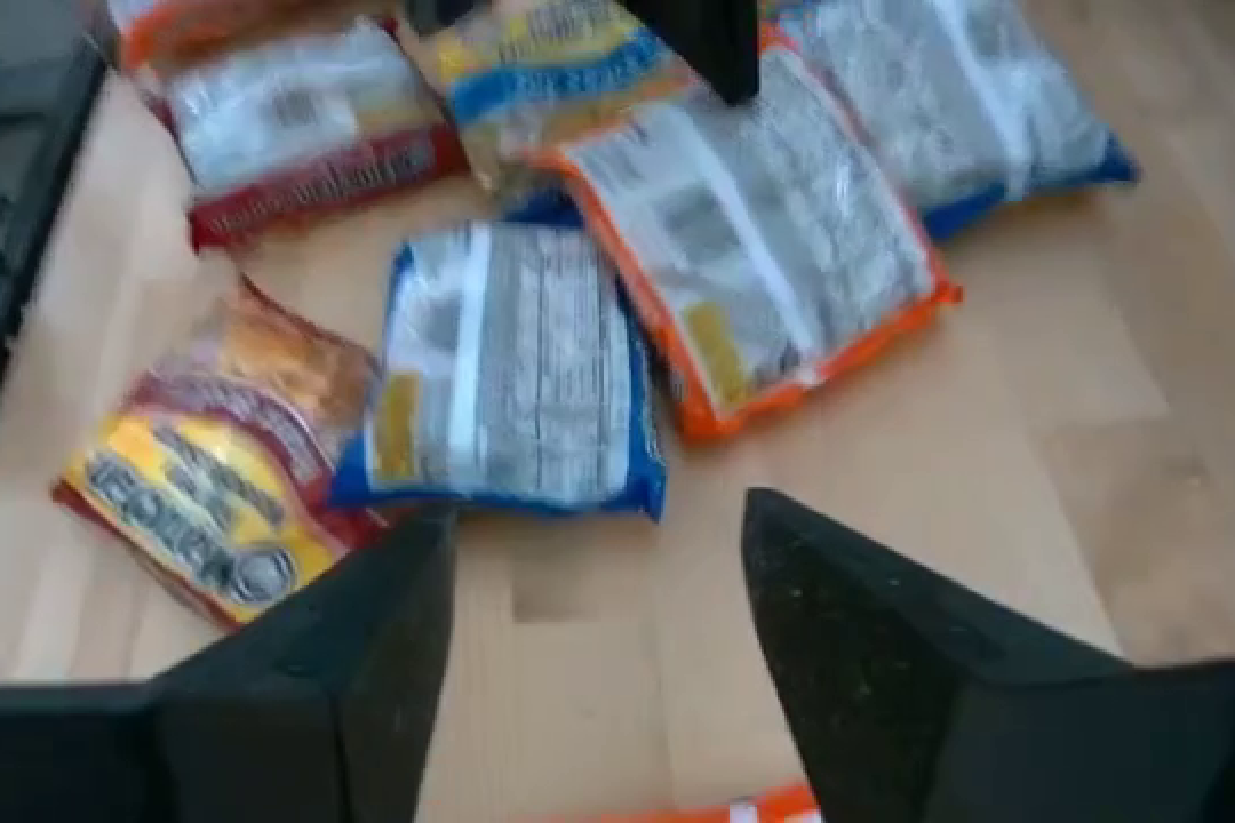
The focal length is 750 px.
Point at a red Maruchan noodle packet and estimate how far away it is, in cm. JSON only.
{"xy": [200, 476], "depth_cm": 26.1}
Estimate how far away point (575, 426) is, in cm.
24.9
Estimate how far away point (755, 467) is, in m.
0.267
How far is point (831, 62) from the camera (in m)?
0.304
